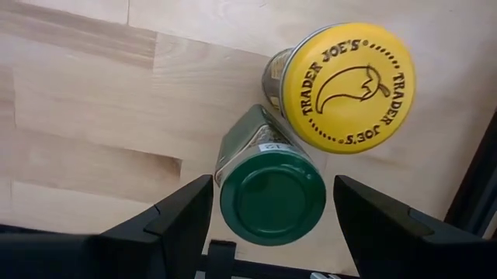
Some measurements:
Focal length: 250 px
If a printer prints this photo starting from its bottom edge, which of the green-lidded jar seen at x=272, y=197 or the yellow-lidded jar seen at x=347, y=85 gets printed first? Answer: the green-lidded jar
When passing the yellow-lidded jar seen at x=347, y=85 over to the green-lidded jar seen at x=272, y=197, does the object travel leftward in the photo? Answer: yes
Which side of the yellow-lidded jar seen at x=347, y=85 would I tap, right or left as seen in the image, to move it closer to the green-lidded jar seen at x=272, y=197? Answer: right
